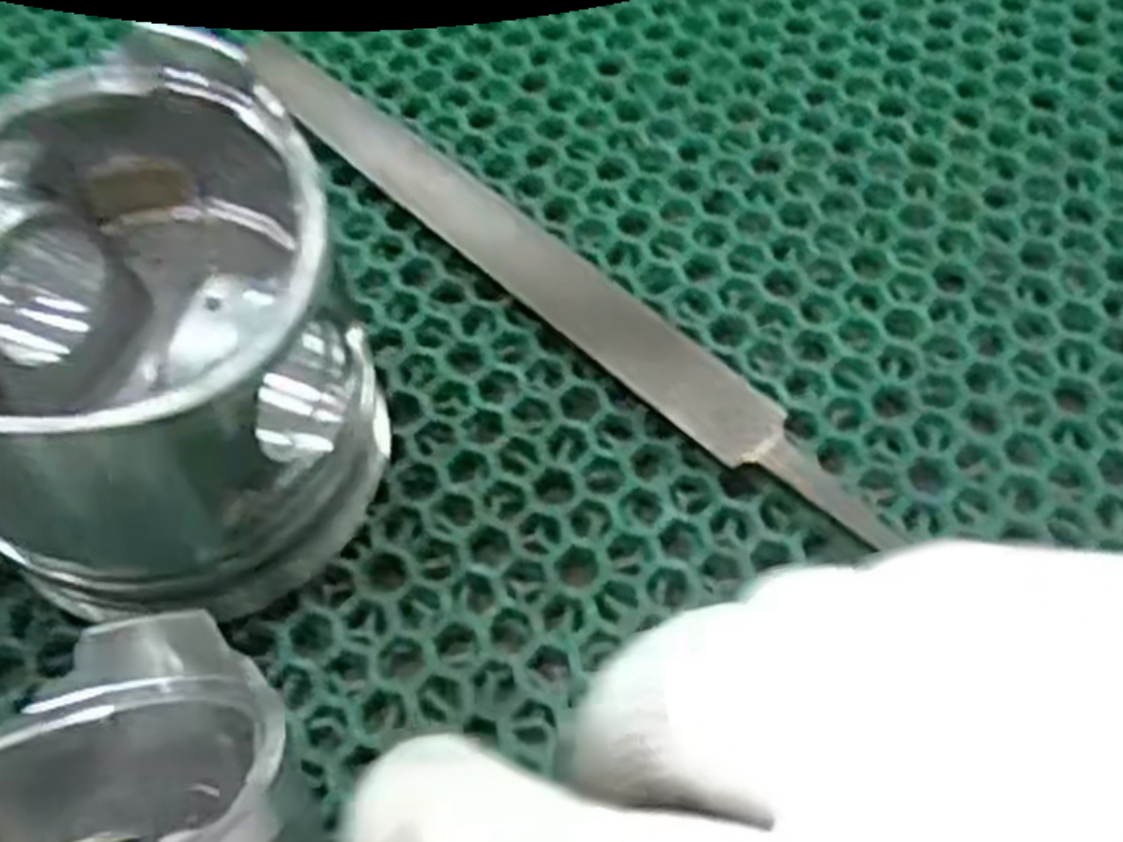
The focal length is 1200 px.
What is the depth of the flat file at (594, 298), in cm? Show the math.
Edge pixels: (249, 43), (896, 548)
True size ~ 21.1 cm
Size in the image = sqrt((896 - 249)**2 + (548 - 43)**2) = 821 px
Distance from the camera = focal length * true size / size in the image = 1200 * 21.1 / 821 = 30.8 cm
